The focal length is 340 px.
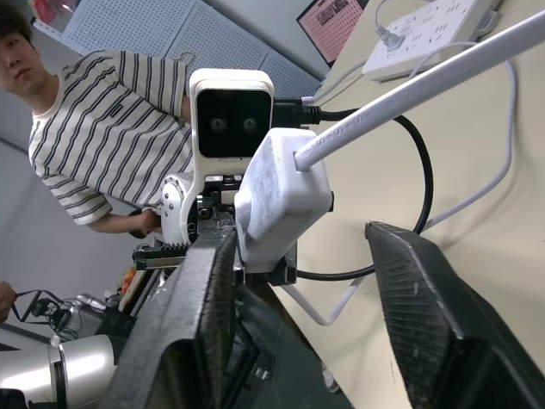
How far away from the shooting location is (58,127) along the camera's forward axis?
96.7cm

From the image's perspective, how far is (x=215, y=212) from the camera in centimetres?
19.5

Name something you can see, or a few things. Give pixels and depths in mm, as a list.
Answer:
- switch (279, 192): 82 mm
- striped shirt (108, 127): 990 mm

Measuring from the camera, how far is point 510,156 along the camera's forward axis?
265 millimetres

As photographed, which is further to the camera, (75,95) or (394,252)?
(75,95)

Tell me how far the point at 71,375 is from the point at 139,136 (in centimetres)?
84.1

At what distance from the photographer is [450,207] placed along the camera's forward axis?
291 mm

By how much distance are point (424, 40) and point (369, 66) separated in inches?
4.22

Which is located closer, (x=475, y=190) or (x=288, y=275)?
(x=288, y=275)

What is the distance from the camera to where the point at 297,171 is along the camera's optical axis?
85mm

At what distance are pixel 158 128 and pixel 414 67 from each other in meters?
0.818

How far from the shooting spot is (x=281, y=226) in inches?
3.64

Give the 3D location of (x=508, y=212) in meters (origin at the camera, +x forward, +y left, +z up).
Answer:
(0.248, -0.172, -0.006)

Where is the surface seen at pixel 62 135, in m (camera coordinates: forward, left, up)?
(0.974, 0.615, 0.202)

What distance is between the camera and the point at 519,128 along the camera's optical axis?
272 mm

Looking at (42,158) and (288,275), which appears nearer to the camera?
(288,275)

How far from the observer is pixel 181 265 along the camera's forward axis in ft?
0.237

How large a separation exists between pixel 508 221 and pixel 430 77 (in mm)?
230
